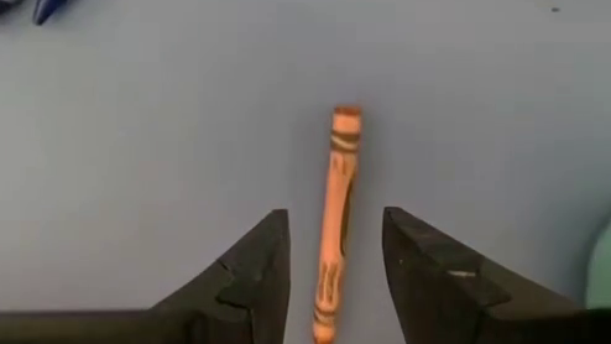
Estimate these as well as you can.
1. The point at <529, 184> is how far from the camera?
The depth is 12.6 cm.
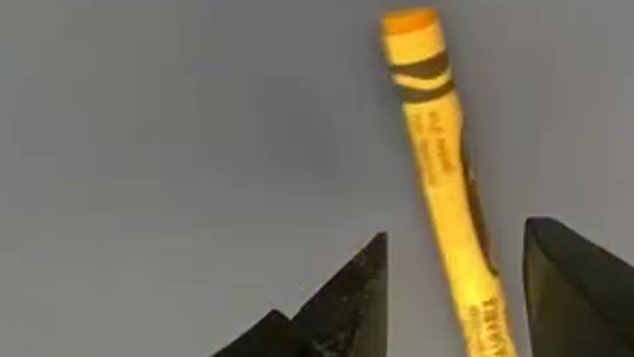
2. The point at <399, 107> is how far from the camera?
The depth is 11.1 cm.
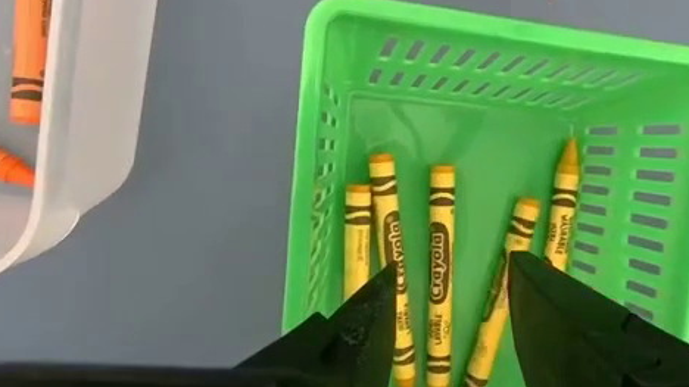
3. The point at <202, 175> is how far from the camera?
The depth is 16.9 cm.
